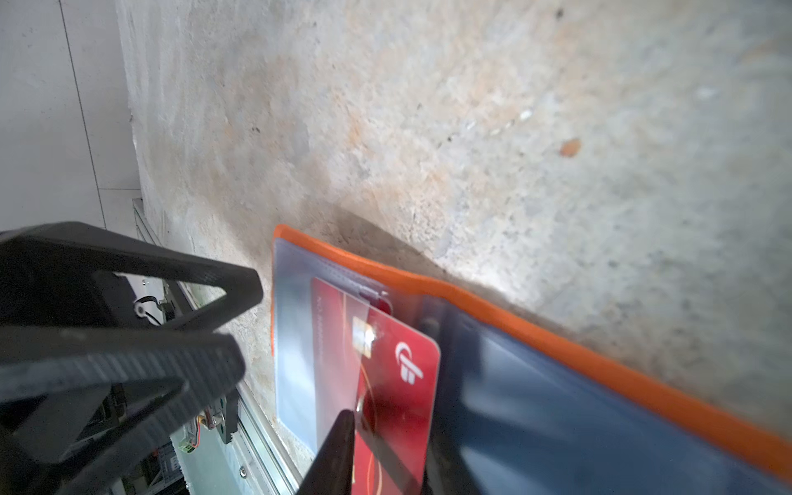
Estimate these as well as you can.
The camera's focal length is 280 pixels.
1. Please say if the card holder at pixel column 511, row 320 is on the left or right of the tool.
right
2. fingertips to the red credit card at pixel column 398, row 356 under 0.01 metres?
no
